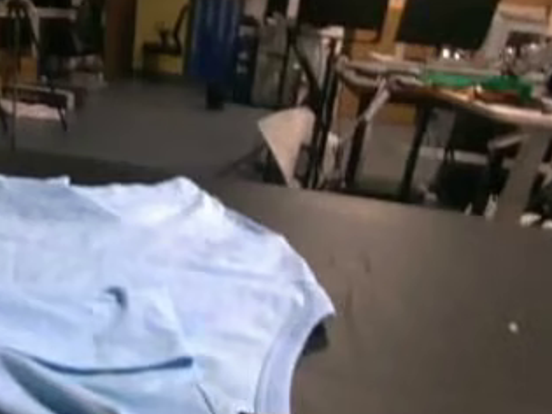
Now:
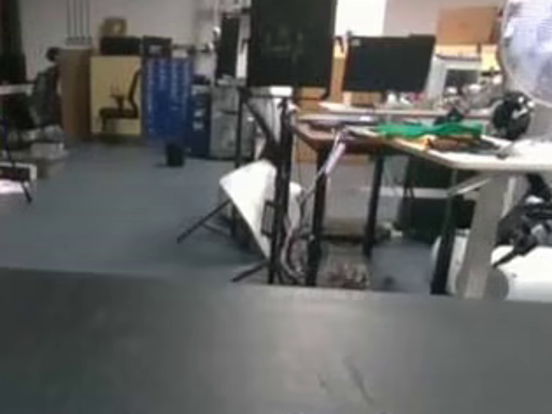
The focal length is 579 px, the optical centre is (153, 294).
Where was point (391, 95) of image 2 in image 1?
[446, 51]
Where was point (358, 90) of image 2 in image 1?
[412, 41]
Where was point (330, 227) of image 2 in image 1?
[364, 183]
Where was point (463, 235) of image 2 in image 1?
[495, 200]
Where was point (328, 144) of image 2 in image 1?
[372, 91]
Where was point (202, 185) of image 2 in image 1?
[239, 129]
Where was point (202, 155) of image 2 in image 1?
[242, 100]
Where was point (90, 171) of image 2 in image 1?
[127, 104]
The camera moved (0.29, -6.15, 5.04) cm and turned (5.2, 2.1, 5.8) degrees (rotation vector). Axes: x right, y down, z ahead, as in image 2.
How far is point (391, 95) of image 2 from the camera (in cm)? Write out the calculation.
In image 1: (446, 51)
Lens distortion: small
With the camera's turn undone = (446, 51) rotated by (-5.2, -2.1, -5.8) degrees = (388, 89)
Parallax in y = 89 - 95 = -6 px, too small to triangulate
Estimated depth: about 362.8 cm
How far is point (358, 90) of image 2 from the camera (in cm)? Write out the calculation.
In image 1: (412, 41)
Lens distortion: small
With the camera's turn undone = (412, 41) rotated by (-5.2, -2.1, -5.8) degrees = (355, 82)
Parallax in y = 82 - 90 = -8 px, too small to triangulate
Estimated depth: about 361.3 cm
